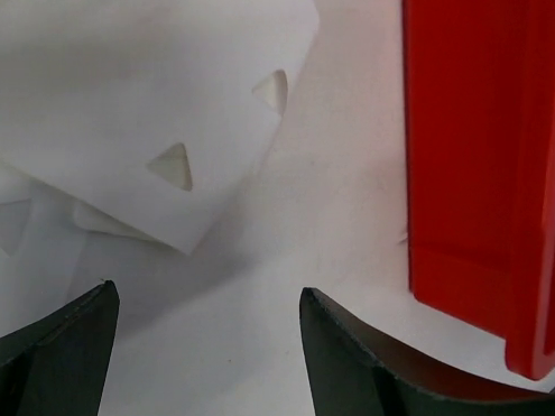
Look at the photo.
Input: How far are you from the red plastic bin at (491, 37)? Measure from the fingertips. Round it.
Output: roughly 16cm
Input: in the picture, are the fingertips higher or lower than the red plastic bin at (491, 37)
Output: lower
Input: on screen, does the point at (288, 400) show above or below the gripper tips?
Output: below
